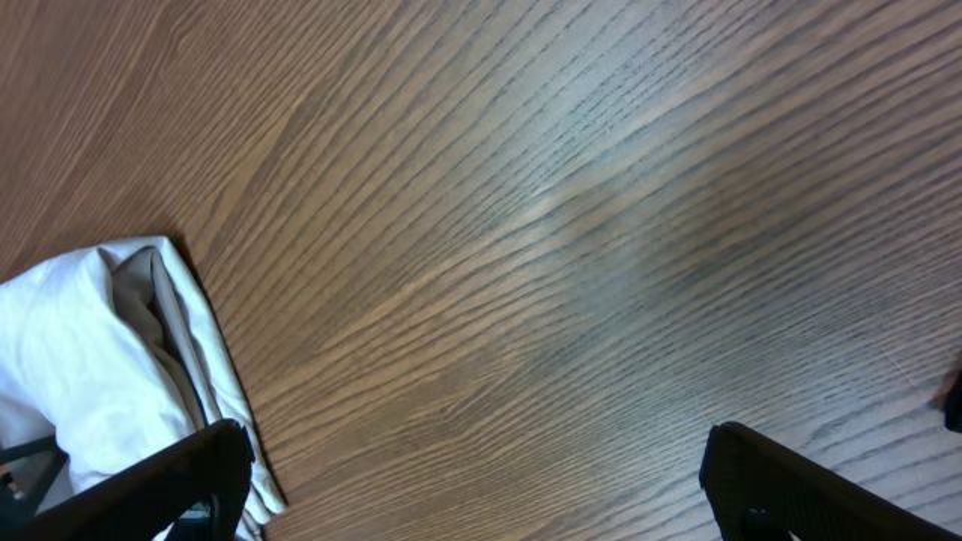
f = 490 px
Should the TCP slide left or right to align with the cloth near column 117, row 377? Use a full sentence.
To line up with the cloth near column 117, row 377, the gripper must shift left.

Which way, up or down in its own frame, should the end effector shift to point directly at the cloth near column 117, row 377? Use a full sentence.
To aim directly at the cloth near column 117, row 377, the end effector must shift, in its own frame, down.

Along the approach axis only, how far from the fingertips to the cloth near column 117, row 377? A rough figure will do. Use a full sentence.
The fingertips would draw even with the cloth near column 117, row 377 after a forward move of 20 centimetres.

